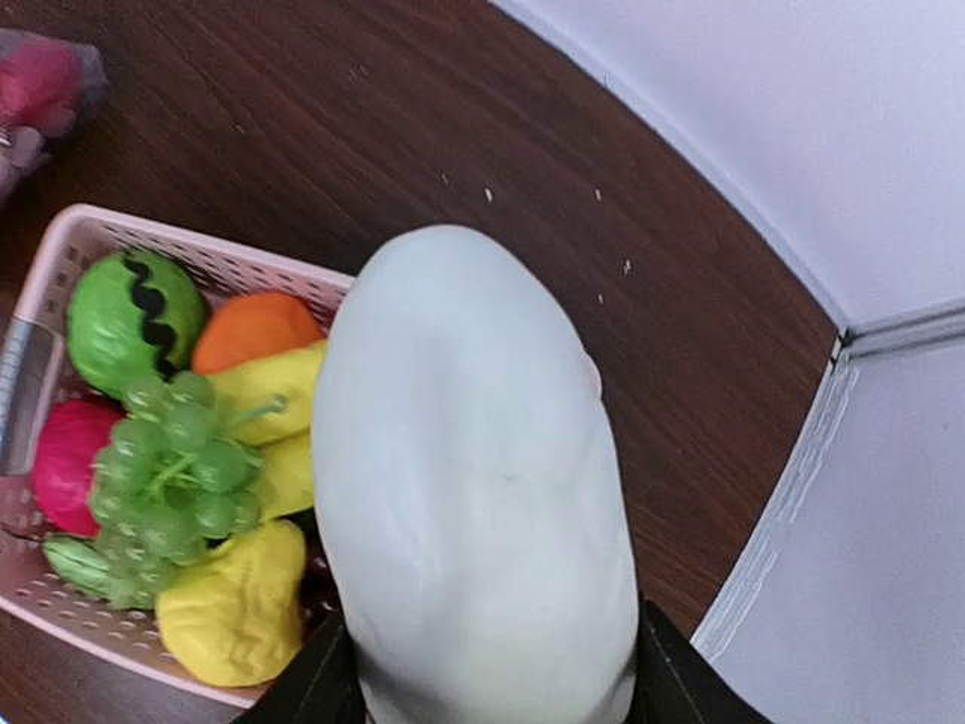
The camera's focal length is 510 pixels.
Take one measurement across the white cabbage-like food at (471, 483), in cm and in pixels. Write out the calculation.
Physical size: about 4.7 cm
Edge pixels: (317, 509), (616, 460)
Size in the image = sqrt((616 - 317)^2 + (509 - 460)^2) = 303 px
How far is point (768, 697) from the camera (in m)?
0.277
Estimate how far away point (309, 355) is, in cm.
19.8
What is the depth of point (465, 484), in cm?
6.5
